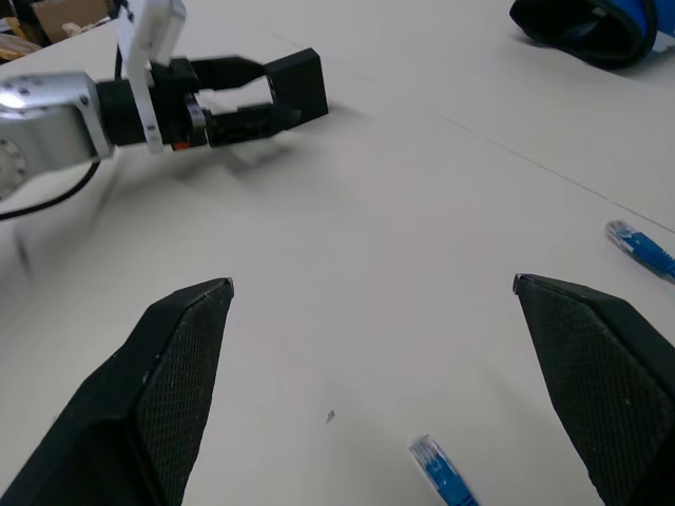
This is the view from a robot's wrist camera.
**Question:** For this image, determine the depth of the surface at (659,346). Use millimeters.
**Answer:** 65 millimeters from the camera.

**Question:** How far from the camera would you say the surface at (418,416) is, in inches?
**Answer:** Around 7.3 inches.

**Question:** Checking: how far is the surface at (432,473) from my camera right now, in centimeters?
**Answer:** Close to 16.7 centimeters.

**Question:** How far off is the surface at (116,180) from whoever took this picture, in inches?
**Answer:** It's roughly 13.5 inches from the lens.

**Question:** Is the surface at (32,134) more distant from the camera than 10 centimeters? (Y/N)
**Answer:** Y.

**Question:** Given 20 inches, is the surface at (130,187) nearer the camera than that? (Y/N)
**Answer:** Y.

